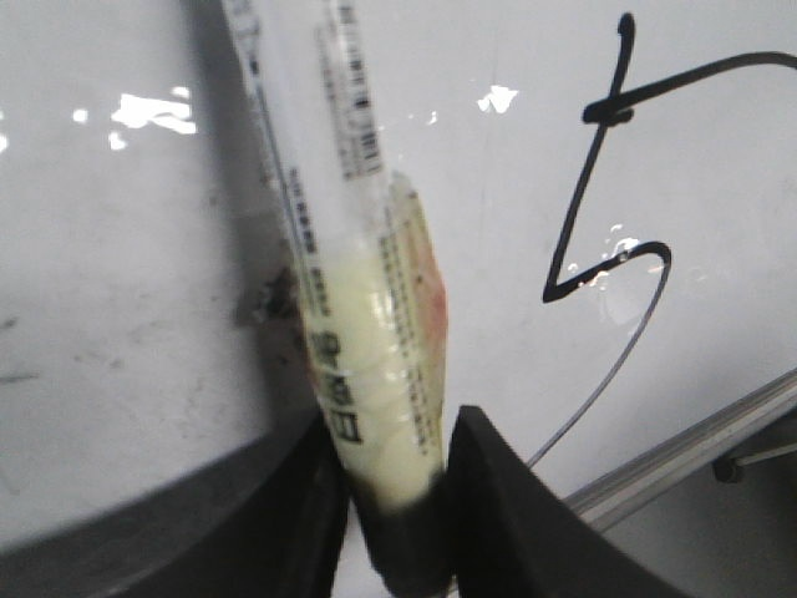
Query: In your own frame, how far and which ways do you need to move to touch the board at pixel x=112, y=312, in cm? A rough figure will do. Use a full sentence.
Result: Relative to the gripper's fingertips, the board at pixel x=112, y=312 is positioned 4 centimeters to the left, 4 centimeters up and 1 centimeter back.
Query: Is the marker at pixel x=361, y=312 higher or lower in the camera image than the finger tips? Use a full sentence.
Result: In the camera image, the marker at pixel x=361, y=312 appears higher than the finger tips.
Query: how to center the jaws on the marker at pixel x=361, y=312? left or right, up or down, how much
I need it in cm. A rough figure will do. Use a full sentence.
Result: Lining the jaws up with the marker at pixel x=361, y=312 requires a translation of 0 centimeters to the left and 4 centimeters up.
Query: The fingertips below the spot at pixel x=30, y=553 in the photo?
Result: No.
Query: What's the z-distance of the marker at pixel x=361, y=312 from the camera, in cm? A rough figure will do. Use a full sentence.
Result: The camera depth at the marker at pixel x=361, y=312 is 8 centimeters.
